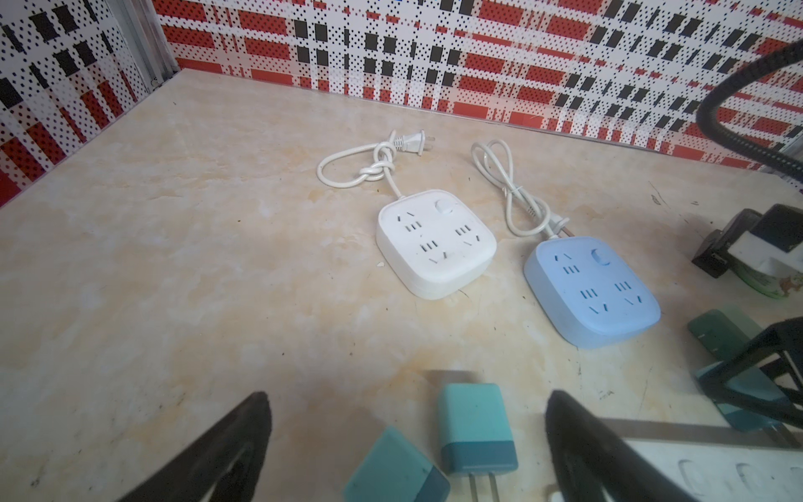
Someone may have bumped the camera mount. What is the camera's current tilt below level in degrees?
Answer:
49
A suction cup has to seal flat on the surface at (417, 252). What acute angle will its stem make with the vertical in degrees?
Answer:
0
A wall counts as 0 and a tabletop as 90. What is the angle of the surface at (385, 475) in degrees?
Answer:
86
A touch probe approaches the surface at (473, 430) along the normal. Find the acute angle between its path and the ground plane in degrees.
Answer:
85
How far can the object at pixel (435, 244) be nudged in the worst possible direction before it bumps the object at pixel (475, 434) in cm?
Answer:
7.2
